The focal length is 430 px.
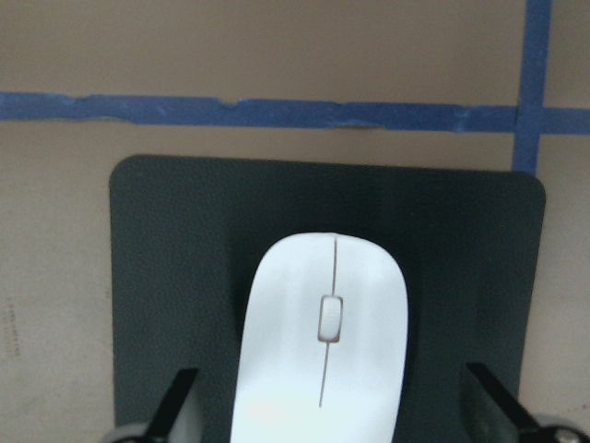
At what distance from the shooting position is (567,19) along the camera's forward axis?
156 millimetres

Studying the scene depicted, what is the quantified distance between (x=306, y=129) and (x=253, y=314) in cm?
6.8

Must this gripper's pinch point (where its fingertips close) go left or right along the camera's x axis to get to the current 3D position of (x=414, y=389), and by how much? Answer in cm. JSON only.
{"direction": "right", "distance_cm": 3.6}

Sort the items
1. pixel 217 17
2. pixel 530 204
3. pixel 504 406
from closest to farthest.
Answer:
pixel 504 406, pixel 217 17, pixel 530 204

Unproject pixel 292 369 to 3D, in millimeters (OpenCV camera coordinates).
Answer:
(-3, 51, 144)

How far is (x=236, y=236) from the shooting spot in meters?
0.160

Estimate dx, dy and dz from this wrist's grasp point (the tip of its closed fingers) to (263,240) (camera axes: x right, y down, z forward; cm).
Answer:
(-2.5, -5.2, 0.1)

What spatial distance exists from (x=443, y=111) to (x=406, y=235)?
0.048 meters

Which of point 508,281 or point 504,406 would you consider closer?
point 504,406

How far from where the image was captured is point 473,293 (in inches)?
6.73

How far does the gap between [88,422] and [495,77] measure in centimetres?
20.5

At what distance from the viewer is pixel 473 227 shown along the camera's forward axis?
6.54 inches

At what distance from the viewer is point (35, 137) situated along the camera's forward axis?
14.9 cm

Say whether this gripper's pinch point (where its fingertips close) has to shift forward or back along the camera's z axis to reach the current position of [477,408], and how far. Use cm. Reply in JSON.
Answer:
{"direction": "back", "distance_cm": 2.8}

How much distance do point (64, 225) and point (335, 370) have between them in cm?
11.0

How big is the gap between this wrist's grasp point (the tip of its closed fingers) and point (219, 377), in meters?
0.044

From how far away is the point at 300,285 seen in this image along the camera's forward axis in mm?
143

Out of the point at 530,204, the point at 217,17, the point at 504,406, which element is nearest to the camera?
the point at 504,406

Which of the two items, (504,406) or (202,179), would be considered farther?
(202,179)

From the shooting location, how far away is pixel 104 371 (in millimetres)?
165

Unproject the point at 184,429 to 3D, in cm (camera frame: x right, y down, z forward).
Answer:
(-3.4, 6.2, 12.5)

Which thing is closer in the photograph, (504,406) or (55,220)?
(504,406)

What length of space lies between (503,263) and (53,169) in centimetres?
17.4

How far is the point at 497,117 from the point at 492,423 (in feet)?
0.345

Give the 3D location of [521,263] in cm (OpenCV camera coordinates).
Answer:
(8.8, 1.8, 17.0)

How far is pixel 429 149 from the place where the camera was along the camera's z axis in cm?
15.9

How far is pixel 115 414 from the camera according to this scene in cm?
16.8
